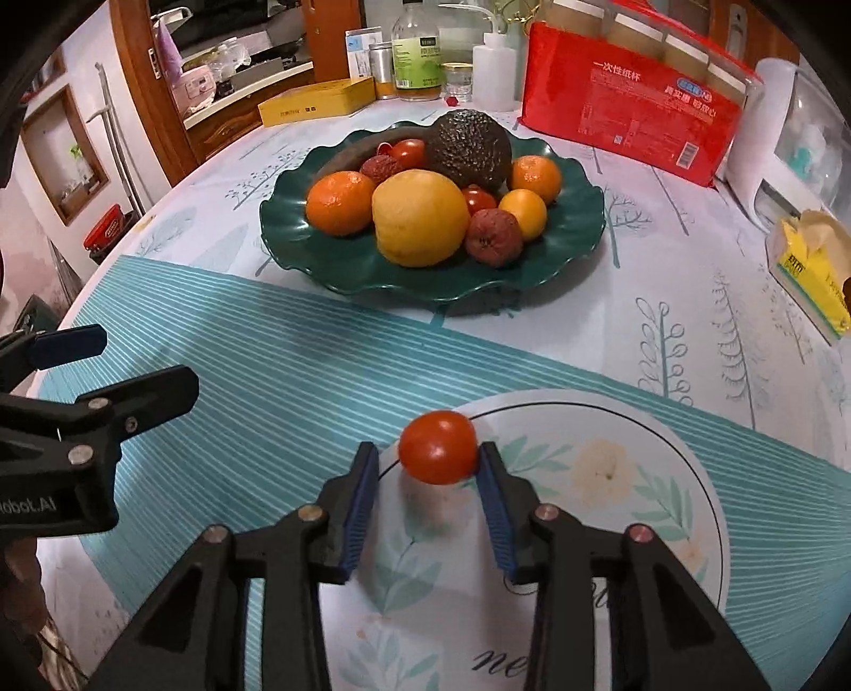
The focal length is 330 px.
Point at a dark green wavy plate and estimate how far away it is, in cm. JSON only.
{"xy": [340, 261], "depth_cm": 17.6}
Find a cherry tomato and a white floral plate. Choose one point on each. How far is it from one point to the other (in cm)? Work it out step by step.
Cherry tomato: at (438, 448), depth ≈ 10.8 cm
White floral plate: at (611, 478), depth ≈ 11.8 cm
Gap across the image ≈ 7.8 cm
Depth gap = 11.8 − 10.8 = 1.0 cm
Distance = √(gap across the image² + depth gap²) = √(7.8² + 1.0²) = 7.9 cm
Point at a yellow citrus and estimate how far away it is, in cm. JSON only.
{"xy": [419, 216], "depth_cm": 14.2}
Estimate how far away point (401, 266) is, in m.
0.171
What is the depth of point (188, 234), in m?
0.232
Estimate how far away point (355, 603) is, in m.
0.099
